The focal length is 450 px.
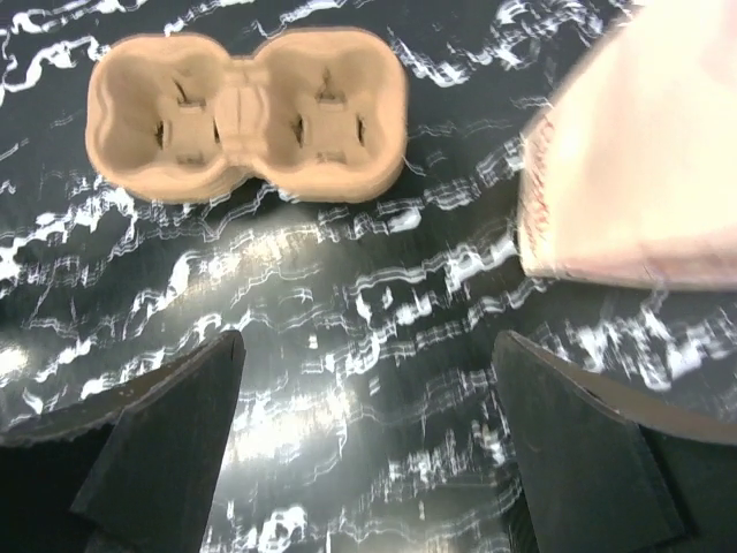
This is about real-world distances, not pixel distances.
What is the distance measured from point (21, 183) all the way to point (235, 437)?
28.0 cm

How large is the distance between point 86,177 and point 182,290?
128 mm

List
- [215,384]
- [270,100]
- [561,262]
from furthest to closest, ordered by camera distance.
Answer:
[270,100] > [561,262] > [215,384]

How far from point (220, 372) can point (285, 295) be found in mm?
237

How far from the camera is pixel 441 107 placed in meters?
0.365

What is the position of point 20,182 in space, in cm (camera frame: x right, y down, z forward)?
(-29.8, -8.3, 37.7)

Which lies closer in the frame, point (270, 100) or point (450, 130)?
point (270, 100)

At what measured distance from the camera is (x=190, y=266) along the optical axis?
36.6cm

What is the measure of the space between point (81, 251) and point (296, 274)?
18.2 cm

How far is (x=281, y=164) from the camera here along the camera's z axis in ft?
1.019

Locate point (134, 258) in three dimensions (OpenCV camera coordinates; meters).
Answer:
(-0.196, -0.019, 0.368)

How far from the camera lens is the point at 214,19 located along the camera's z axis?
0.379m

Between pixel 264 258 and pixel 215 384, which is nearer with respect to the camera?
pixel 215 384

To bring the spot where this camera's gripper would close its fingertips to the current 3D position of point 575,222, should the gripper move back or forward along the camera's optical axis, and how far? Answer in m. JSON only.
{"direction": "forward", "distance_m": 0.100}

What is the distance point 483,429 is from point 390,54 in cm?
27.6

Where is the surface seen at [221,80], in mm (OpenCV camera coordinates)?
(-104, -138, 306)

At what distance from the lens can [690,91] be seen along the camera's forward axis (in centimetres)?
15.2

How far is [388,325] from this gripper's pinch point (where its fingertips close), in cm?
20.8

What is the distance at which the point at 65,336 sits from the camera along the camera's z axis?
1.202 ft

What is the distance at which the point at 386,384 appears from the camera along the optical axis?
353 mm

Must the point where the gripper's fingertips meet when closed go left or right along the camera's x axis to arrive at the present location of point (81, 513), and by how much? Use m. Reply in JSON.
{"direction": "left", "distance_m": 0.042}

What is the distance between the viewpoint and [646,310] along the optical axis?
34.8 centimetres

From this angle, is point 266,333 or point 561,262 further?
point 266,333

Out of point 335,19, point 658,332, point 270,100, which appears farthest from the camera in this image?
point 335,19

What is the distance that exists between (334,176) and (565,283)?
0.654 feet

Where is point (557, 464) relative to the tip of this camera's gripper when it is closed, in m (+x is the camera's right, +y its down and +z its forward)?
(0.042, 0.021, -0.051)

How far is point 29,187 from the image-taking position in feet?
1.234
